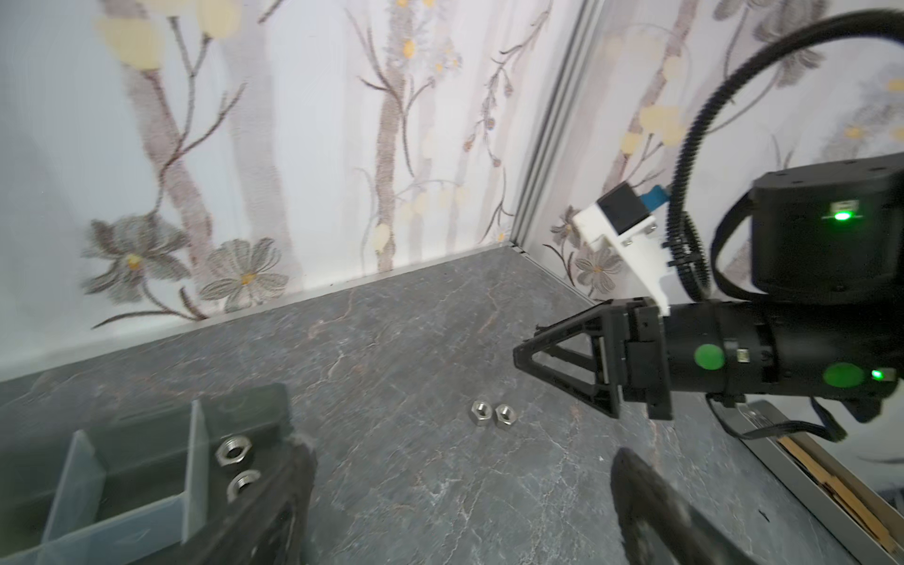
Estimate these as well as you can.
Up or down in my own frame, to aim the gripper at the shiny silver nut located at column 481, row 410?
Go down.
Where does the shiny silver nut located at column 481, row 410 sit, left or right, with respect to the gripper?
Right, no doubt.
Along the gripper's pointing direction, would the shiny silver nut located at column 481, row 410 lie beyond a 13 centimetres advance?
Yes
